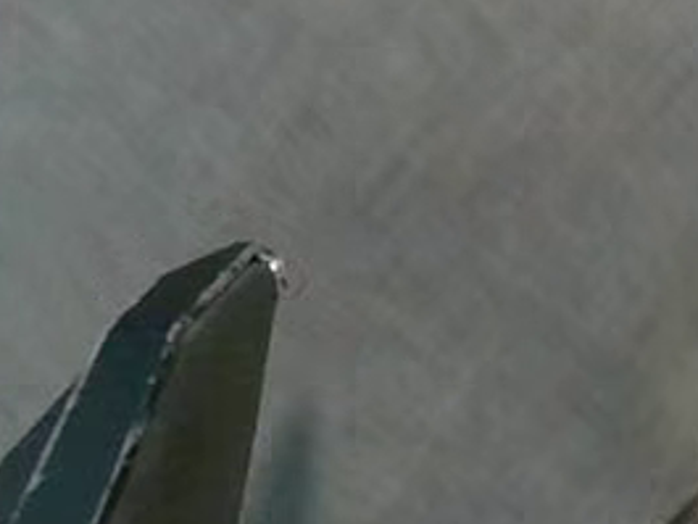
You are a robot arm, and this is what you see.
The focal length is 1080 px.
<question>Tell which is farther away: pixel (678, 106) or pixel (154, 375).</question>
<answer>Pixel (678, 106).</answer>
<question>If I'm looking through this camera, how far away is pixel (320, 475)?</question>
<answer>0.178m.</answer>
<question>Tell me the distance from the viewpoint to pixel (272, 22).</question>
<answer>0.169m.</answer>
<question>What's the depth to pixel (351, 111)?</question>
<answer>0.164m.</answer>
<question>Let me check the distance from pixel (154, 375) to pixel (520, 367).</question>
<answer>0.090m.</answer>
<question>Depth of pixel (520, 367) from the viewer?</question>
<answer>0.167m.</answer>
<question>Please report the distance between the lens and pixel (354, 491).</question>
<answer>0.177m.</answer>
